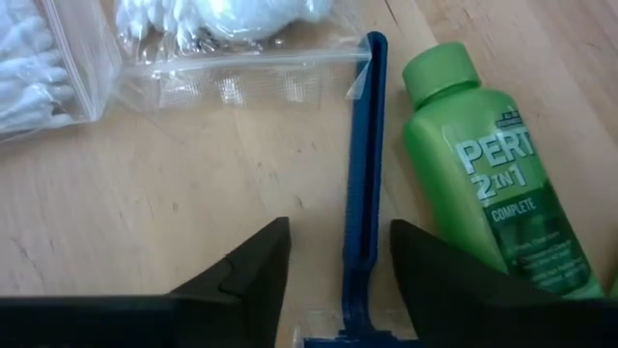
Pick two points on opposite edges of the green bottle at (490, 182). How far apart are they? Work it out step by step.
Physical span: about 3.1 cm
Opposite edges: (433, 210), (539, 160)
Apparent span = sqrt((539 - 433)^2 + (210 - 160)^2) = 117 px
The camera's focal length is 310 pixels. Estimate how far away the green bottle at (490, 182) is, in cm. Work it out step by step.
Distance from the camera = focal length * physical span / apparent span = 310 * 3.1 / 117 = 8.2 cm
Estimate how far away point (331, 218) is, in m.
0.105
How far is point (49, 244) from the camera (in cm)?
10.1
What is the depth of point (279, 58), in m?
0.115
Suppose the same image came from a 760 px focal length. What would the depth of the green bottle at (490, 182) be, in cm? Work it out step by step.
Distance from the camera = focal length * physical span / apparent span = 760 * 3.1 / 117 = 20.1 cm
